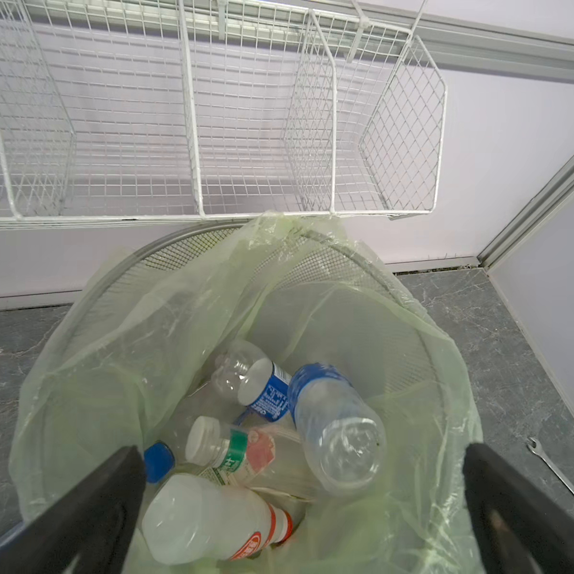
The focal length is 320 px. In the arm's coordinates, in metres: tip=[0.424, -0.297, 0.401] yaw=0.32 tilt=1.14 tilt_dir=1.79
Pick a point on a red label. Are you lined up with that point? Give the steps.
Red label: pixel (248, 546)
Spot straight below the gripper: (237, 526)
Offset right in the image ≈ 0.013 m
Offset up in the image ≈ -0.013 m
Image right, in the arm's axes = (cos(yaw), sin(yaw)) = (cos(0.32), sin(0.32)) = (0.949, 0.315)
Image up, in the arm's axes = (-sin(yaw), cos(yaw)) = (-0.315, 0.949)
Move = offset right × image right + offset up × image up = 0.013 × (0.949, 0.315) + (-0.013) × (-0.315, 0.949) = (0.016, -0.008) m
New position = tip + move = (0.424, -0.297) + (0.016, -0.008) = (0.440, -0.305) m
Length of the move = √(0.016² + (-0.008)²) = 0.018 m
Lined up (within 0.02 m)? 0.018 < 0.02, so yes
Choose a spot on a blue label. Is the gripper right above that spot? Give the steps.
Blue label: pixel (310, 374)
Spot straight below the gripper: (237, 526)
Offset right in the image ≈ 0.060 m
Offset up in the image ≈ 0.116 m
Image right, in the arm's axes = (cos(yaw), sin(yaw)) = (cos(0.32), sin(0.32)) = (0.949, 0.315)
Image up, in the arm's axes = (-sin(yaw), cos(yaw)) = (-0.315, 0.949)
Move = offset right × image right + offset up × image up = 0.060 × (0.949, 0.315) + 0.116 × (-0.315, 0.949) = (0.020, 0.129) m
New position = tip + move = (0.424, -0.297) + (0.020, 0.129) = (0.444, -0.168) m
Length of the move = √(0.020² + 0.129²) = 0.131 m
Lined up (within 0.02 m)? 0.131 ≥ 0.02, so no
